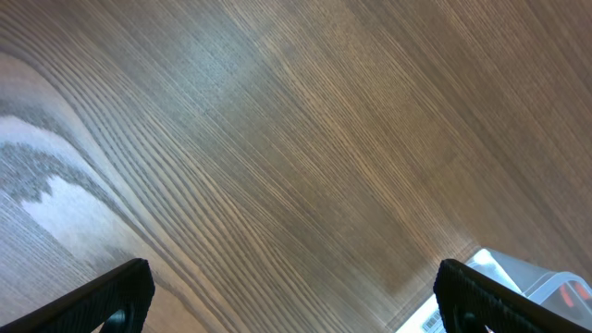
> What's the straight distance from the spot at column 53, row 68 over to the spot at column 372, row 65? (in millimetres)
Around 306 millimetres.
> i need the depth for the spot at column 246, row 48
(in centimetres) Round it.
The spot at column 246, row 48 sits about 30 centimetres away.
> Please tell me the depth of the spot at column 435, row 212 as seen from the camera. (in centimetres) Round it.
34 centimetres, roughly.
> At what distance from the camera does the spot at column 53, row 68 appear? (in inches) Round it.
Roughly 11 inches from the viewpoint.
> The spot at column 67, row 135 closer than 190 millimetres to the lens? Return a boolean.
false
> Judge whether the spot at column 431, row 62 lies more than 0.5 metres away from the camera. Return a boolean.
false
